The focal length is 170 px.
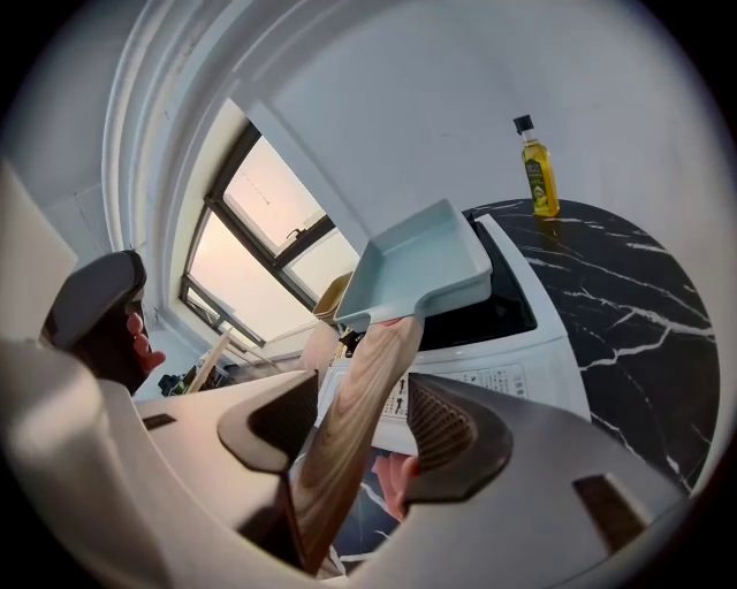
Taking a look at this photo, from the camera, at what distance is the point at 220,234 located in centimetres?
141.8

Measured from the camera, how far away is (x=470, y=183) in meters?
0.646

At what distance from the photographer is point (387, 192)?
757 millimetres

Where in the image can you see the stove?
(541,346)

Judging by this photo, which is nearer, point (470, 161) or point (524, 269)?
point (524, 269)

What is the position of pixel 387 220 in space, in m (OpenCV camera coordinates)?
(0.106, -0.354, 0.844)

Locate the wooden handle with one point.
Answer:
(371,381)

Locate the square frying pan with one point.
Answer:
[420,268]

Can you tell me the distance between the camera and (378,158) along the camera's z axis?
0.664 m

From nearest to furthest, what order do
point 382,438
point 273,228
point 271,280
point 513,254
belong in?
point 382,438, point 513,254, point 273,228, point 271,280

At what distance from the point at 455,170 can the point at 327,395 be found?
2.950 feet

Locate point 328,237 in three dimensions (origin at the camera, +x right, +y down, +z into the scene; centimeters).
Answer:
(-29.2, -40.7, 130.4)

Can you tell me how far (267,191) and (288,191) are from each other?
183 millimetres

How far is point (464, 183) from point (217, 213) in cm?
184.0

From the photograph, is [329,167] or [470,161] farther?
[329,167]

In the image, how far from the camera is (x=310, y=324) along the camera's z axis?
2091 mm

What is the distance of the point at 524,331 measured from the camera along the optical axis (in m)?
0.112

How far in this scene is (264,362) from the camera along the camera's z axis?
2374mm

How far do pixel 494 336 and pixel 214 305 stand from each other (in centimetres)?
332.5

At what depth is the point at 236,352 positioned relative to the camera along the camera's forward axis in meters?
2.439
